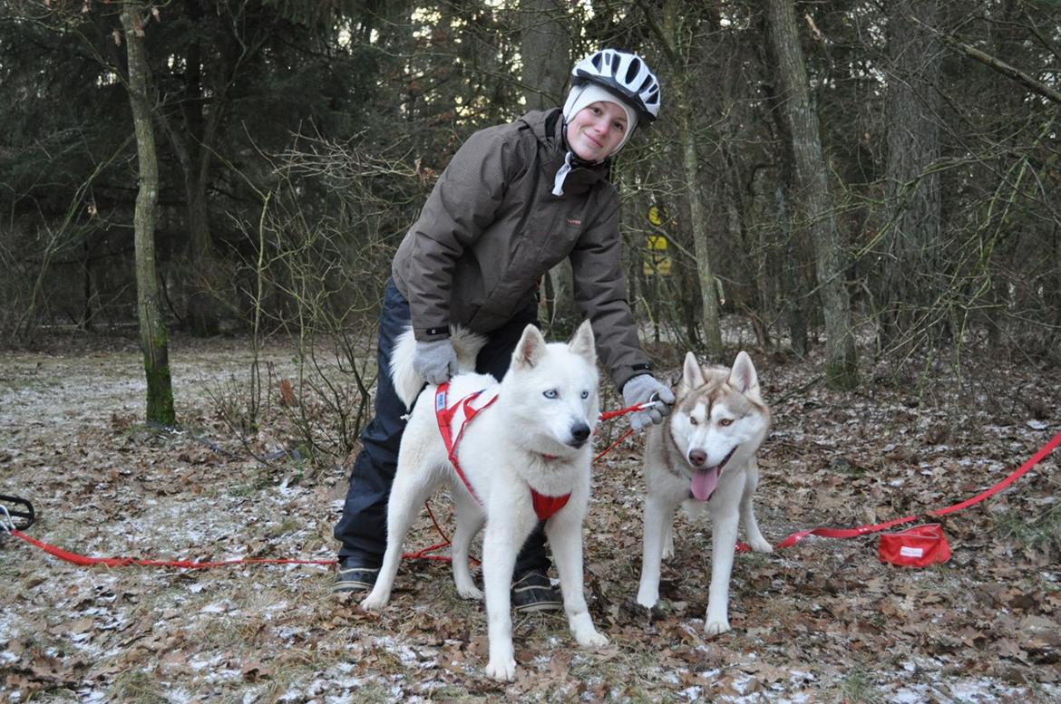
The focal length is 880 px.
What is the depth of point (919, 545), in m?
4.70
